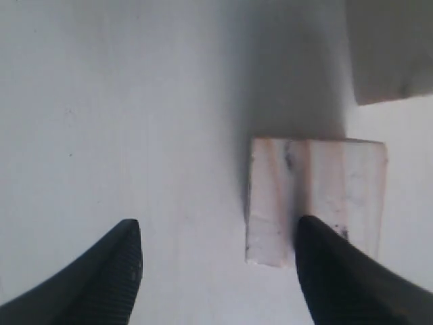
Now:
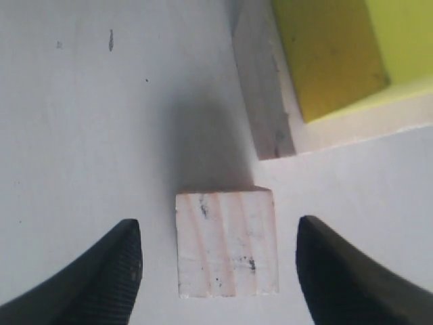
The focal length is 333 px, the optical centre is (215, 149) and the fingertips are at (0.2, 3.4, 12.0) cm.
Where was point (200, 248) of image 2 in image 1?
[279, 208]
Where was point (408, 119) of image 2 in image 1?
out of view
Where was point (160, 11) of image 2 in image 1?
out of view
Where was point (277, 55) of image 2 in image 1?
out of view
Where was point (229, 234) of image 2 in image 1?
[319, 195]
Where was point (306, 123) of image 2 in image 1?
out of view
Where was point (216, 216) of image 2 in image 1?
[305, 171]
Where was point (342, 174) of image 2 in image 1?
out of view
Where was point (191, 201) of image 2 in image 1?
[273, 148]
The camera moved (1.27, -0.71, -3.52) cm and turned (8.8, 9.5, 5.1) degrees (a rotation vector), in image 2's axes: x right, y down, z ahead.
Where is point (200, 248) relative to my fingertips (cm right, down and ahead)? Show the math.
Same point in image 1: (279, 208)
Lens distortion: small
Corrected for the turn = (279, 208) rotated by (-8.8, -9.5, -5.1) degrees = (232, 257)
Shift in x = 232 - 200 = 32 px
Pixels from centre = 232 - 215 = 17 px
Depth = (focal length * move right - pixels from centre * move ahead) / shift = (333 * 1.27 - 17 * (-3.52)) / 32 = (422.91 - (-59.84)) / 32 = 482.75 / 32 = 15.1 cm
Right of the camera = (x - centre x) * depth / focal length = (200 - 215) * 15.1 / 333 = -0.7 cm
Down from the camera = (y - centre y) * depth / focal length = (248 - 149) * 15.1 / 333 = 4.5 cm
From the fingertips = (right, down, depth) - fingertips = (-0.7, 4.5, 15.1) - (0.2, 3.4, 12.0) = (-0.9, 1.1, 3.1) cm
If I closed now, would that point be between the fingertips? no
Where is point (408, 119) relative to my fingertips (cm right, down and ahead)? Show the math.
Same point in image 1: out of view, so can't triangulate
Estimated depth ≈ 14.2 cm
Right of the camera = (x - centre x) * depth / focal length = (408 - 215) * 14.2 / 333 = 8.2 cm
Down from the camera = (y - centre y) * depth / focal length = (119 - 149) * 14.2 / 333 = -1.3 cm
From the fingertips = (right, down, depth) - fingertips = (8.2, -1.3, 14.2) - (0.2, 3.4, 12.0) = (8.0, -4.7, 2.2) cm
If I closed now, would that point be between the fingertips? no
